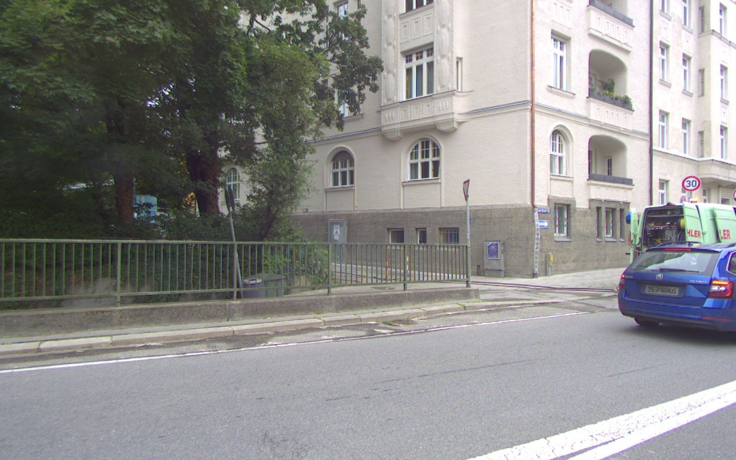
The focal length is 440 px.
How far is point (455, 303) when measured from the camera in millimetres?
9463

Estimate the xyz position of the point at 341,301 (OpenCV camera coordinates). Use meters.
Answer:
(-0.52, 1.35, 8.57)

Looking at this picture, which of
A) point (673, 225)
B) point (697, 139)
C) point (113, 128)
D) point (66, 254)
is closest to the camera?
point (66, 254)

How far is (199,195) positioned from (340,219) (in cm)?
807

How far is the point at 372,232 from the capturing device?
2181cm

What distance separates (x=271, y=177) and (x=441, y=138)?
941 centimetres

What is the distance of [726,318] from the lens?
6.25m

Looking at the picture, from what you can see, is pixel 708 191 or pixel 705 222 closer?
pixel 705 222

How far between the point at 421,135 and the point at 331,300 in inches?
542

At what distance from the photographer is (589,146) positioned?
23.0 m

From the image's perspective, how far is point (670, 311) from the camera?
21.2 ft

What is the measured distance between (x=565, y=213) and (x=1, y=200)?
1970 centimetres

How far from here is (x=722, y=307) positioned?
625 cm

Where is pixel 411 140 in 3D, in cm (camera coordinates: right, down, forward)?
(203, -411, 2094)

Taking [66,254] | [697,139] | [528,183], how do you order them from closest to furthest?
[66,254], [528,183], [697,139]

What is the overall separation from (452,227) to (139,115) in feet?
42.6

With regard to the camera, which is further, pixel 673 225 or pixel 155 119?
pixel 673 225

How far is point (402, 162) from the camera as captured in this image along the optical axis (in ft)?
69.1

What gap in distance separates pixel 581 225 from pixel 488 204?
472 cm

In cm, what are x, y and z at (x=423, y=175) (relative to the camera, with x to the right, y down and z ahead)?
(255, -244, 2036)

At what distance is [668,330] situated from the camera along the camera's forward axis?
7.09m

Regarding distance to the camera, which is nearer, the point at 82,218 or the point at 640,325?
the point at 640,325

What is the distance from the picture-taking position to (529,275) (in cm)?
1713
